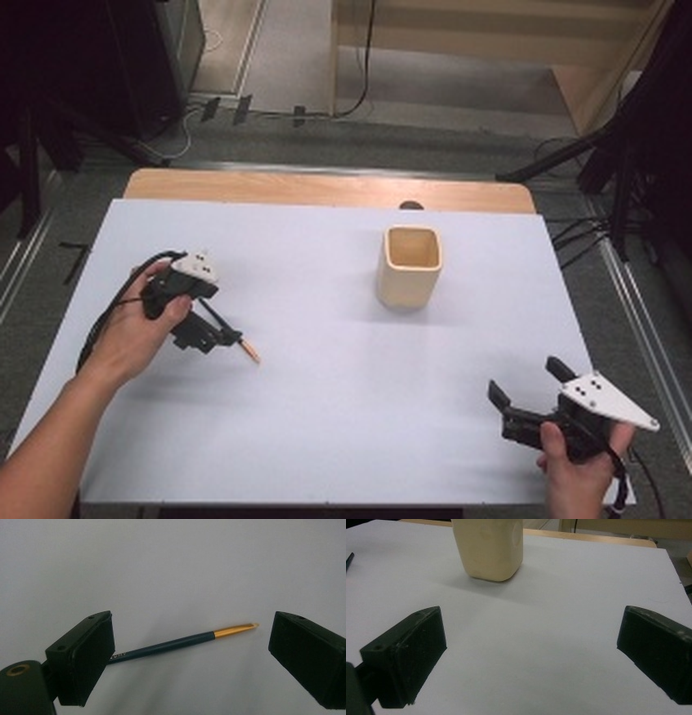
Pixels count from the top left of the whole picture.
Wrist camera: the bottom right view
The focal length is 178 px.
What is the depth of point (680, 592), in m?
0.243
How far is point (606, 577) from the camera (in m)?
0.277
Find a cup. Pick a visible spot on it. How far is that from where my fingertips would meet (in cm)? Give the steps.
Where the fingertips would meet: pixel (532, 627), depth ≈ 11.2 cm
Cup: pixel (488, 547), depth ≈ 23.7 cm
Ahead = object depth − fingertip depth = 23.7 − 11.2 = 12.5 cm
Right of the fingertips ≈ -4.9 cm
Down from the fingertips ≈ -10.0 cm
Distance = √(ahead² + right² + down²) = √(12.5² + (-4.9)² + (-10.0)²) = 16.7 cm
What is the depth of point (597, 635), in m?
0.196
